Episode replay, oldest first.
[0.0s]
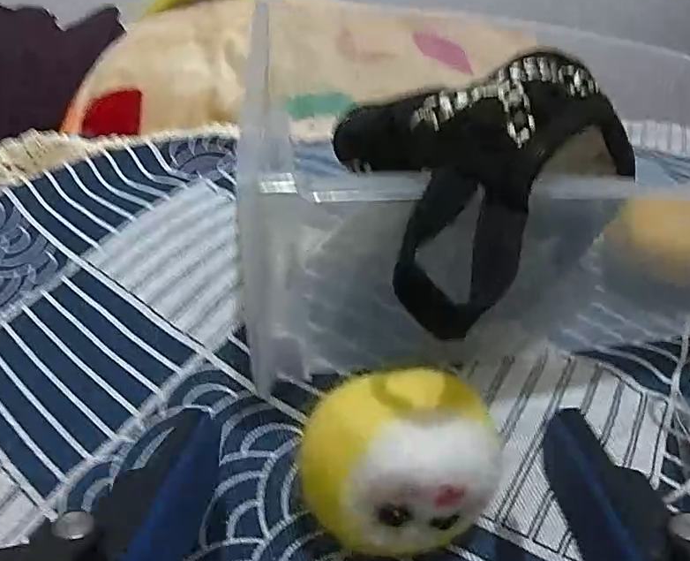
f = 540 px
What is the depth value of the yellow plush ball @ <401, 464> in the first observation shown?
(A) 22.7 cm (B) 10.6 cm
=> B
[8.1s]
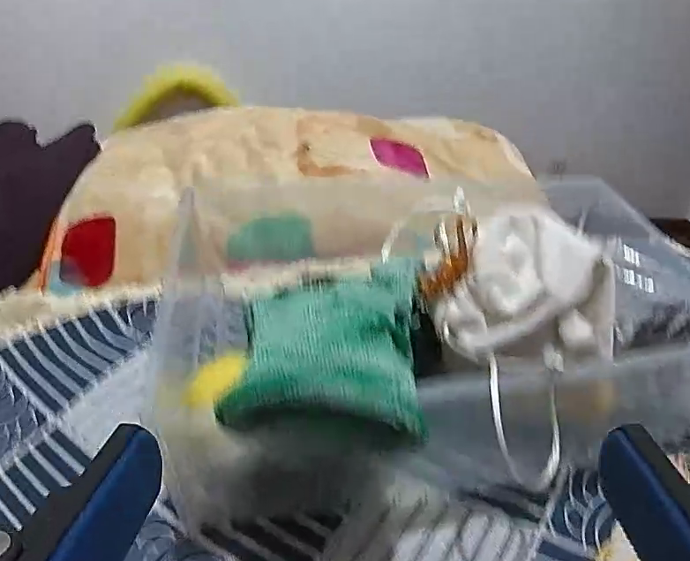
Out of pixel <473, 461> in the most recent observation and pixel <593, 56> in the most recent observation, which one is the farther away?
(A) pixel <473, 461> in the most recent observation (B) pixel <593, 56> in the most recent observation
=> B
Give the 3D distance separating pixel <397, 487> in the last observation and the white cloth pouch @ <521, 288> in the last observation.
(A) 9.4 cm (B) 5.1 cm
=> A
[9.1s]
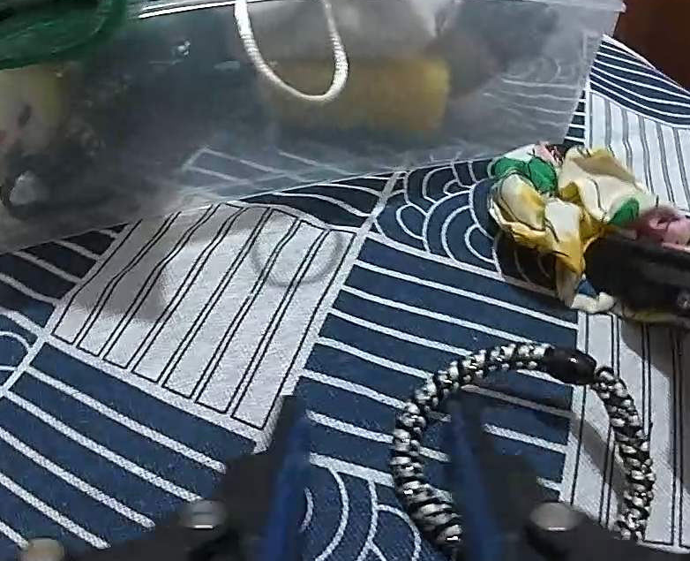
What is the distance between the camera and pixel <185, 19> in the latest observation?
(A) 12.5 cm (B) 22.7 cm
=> A
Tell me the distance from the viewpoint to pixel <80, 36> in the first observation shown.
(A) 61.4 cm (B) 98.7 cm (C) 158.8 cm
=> A
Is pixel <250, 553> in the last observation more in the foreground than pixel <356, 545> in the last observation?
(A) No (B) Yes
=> B
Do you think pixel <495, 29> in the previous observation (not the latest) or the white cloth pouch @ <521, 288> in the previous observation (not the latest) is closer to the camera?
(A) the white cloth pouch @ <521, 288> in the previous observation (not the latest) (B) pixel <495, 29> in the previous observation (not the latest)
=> A
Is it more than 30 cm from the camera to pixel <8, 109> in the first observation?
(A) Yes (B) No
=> A
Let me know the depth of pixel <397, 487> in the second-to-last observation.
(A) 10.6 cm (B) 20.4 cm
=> B
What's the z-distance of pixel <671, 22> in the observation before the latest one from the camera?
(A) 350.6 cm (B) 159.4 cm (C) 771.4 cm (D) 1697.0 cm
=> B
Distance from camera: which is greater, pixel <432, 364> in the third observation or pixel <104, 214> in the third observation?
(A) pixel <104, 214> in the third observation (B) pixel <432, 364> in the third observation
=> A
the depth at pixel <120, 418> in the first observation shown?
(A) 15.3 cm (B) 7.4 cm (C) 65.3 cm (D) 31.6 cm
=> A
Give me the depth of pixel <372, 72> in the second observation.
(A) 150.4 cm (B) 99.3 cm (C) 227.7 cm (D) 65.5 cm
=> A
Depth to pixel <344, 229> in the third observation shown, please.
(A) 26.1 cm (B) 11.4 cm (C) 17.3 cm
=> C
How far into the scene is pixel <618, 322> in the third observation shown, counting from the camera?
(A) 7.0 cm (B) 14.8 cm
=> B
